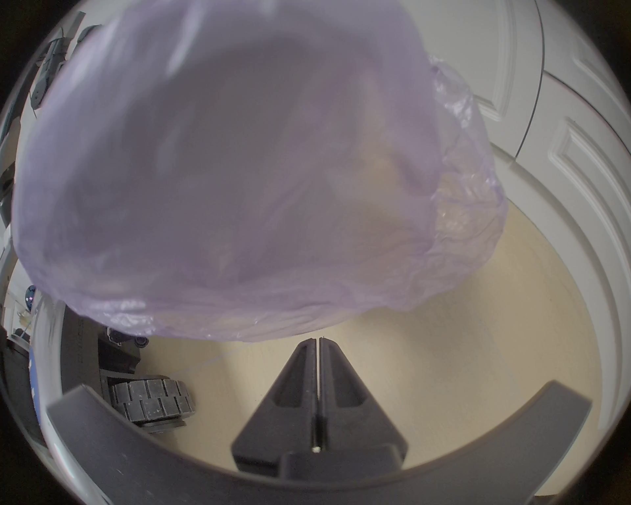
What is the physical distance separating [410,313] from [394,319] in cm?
2.1

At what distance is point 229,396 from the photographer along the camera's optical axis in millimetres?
180

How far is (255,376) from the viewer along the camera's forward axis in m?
0.191

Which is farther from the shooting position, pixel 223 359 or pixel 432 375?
pixel 223 359

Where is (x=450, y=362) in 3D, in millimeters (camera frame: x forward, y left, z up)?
(147, -160, -129)

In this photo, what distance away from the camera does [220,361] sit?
0.209 metres

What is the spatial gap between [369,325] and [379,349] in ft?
0.101

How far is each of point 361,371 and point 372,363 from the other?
0.053 ft

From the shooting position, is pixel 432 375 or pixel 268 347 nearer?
pixel 432 375

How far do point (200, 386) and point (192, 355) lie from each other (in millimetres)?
54

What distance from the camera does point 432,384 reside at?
14.1 cm

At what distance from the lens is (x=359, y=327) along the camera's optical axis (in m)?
0.197

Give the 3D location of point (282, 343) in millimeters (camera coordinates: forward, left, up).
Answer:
(206, 43, -119)

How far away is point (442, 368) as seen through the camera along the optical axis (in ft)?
0.479

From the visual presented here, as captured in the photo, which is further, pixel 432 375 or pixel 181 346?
pixel 181 346

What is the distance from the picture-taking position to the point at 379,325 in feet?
0.632

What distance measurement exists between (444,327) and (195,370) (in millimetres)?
372

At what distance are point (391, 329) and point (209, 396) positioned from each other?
0.920 feet

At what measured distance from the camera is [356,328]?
7.78 inches

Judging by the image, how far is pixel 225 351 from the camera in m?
0.216

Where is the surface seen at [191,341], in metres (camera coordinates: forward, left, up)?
(0.234, 0.216, -0.154)
